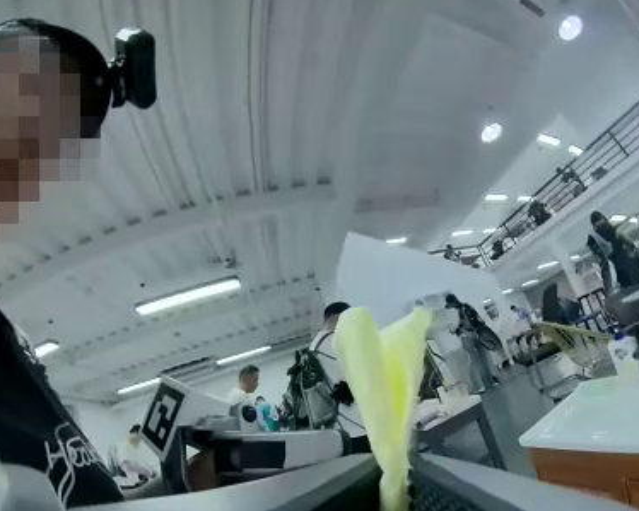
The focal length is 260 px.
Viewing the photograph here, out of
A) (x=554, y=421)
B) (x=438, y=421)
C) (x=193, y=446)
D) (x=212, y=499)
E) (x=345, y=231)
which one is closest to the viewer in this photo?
(x=212, y=499)

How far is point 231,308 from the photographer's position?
3.895 meters

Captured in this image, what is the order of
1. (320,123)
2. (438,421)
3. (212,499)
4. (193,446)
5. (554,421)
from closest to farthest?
(212,499) → (193,446) → (554,421) → (438,421) → (320,123)

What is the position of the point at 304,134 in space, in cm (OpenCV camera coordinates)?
(-13.8, -93.3, 205.1)

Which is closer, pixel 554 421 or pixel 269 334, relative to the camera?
pixel 554 421

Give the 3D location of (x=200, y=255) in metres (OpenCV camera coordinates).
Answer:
(-1.313, -0.038, 2.946)

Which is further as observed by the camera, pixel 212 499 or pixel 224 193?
pixel 224 193

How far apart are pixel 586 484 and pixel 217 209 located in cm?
270.9

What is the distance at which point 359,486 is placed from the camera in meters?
0.061

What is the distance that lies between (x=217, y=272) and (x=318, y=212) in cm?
146.1

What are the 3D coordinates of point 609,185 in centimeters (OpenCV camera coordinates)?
(524.5, -184.5, 309.8)

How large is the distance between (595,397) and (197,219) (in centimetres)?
273.0

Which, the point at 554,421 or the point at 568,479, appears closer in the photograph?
the point at 568,479

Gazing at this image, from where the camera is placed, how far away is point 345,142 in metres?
2.013

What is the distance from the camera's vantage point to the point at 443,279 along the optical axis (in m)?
4.448

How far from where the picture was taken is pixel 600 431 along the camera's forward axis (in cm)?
24.5

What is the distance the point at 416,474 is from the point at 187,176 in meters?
2.379

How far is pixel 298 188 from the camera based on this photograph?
2.513 meters

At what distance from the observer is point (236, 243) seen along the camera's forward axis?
2.962 metres

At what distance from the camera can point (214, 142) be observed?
190.9cm

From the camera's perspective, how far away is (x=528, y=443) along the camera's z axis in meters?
0.409

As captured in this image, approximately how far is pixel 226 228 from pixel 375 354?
281.5 centimetres

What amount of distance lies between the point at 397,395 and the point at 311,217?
2923 millimetres
